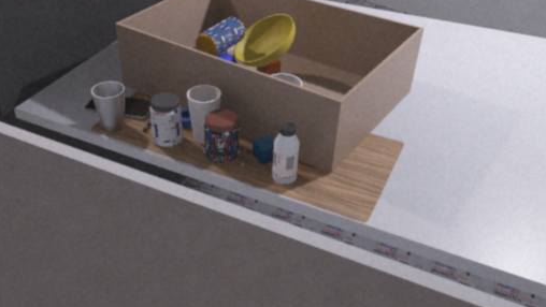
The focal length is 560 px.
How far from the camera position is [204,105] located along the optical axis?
3.792 feet

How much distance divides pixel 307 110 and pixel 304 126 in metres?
0.040

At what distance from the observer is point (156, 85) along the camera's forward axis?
134.1cm

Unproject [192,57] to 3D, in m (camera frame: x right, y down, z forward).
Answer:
(-0.176, -0.212, 1.223)

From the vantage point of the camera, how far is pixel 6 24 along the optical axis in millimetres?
1258

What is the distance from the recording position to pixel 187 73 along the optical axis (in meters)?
1.258

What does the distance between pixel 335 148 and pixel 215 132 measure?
240mm

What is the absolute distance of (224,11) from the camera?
162.7 cm

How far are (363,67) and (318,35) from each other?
0.144 m

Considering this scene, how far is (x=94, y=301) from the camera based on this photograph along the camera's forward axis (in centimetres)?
93.1

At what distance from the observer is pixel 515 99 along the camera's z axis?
4.692ft

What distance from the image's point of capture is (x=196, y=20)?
156.7 centimetres

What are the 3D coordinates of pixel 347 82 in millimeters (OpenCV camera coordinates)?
(187, -182, 1461)

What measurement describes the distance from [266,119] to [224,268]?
0.518 metres
